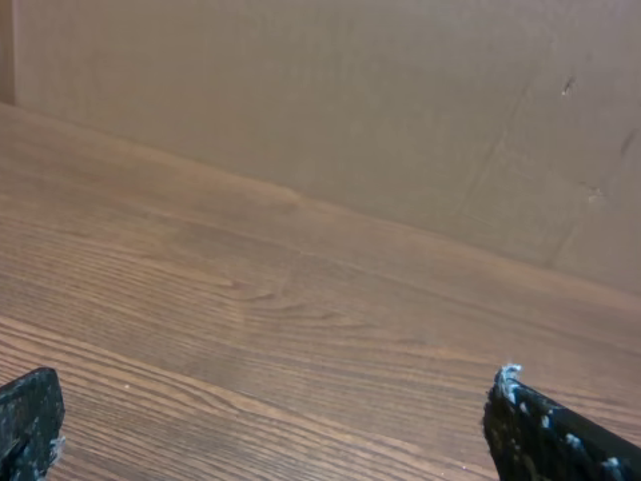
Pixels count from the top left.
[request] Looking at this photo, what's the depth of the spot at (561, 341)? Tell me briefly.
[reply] About 48 centimeters.
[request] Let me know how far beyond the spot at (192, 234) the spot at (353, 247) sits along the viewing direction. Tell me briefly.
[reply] Around 8 centimeters, I think.
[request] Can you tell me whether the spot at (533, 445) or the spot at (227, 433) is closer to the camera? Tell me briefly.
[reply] The spot at (533, 445) is closer to the camera.
